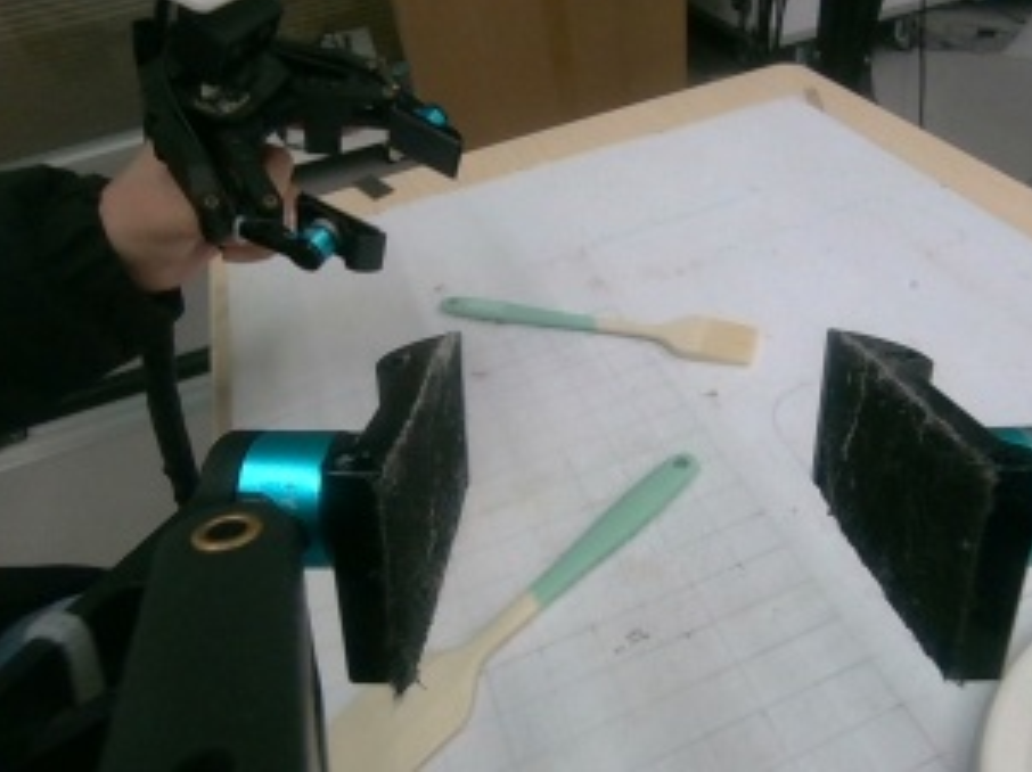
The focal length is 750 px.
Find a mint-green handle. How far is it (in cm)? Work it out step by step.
Location: (661, 486)
Edges: (537, 599), (691, 458)
Size in pixels = √((691 - 537)² + (599 - 458)²) = 209 px
Real size ≈ 10.3 cm
Depth = focal length × real size / size in pixels = 750 × 10.3 / 209 = 37.0 cm
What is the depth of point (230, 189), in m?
0.304
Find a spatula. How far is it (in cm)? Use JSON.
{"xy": [387, 732], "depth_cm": 29.1}
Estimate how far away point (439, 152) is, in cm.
36.2
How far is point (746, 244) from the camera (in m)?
0.506
